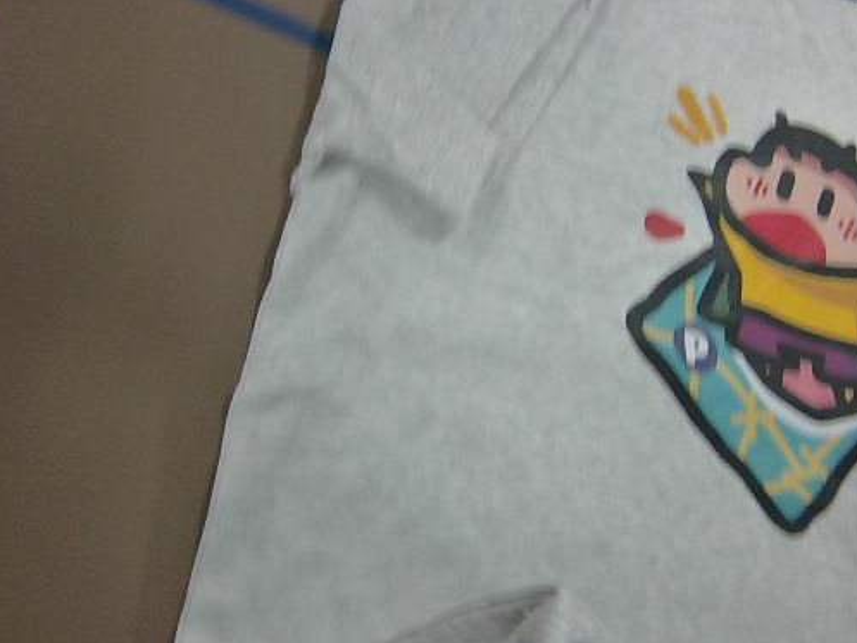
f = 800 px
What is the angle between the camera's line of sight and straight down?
21°.
